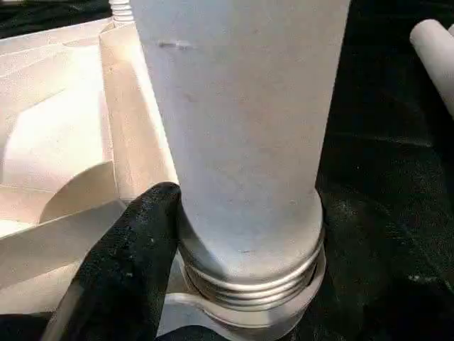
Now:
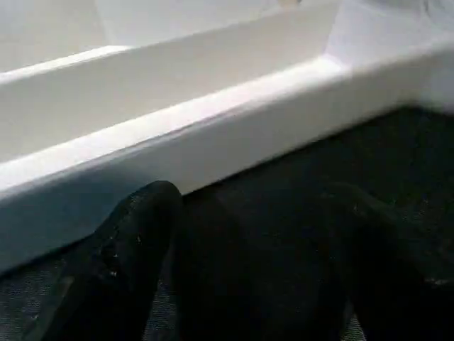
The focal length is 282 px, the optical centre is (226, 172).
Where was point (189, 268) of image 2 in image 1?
out of view
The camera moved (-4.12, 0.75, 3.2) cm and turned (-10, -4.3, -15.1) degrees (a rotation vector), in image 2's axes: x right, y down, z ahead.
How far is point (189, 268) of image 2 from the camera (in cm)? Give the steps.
In image 1: out of view, so can't triangulate
Estimated depth ≈ 12.5 cm
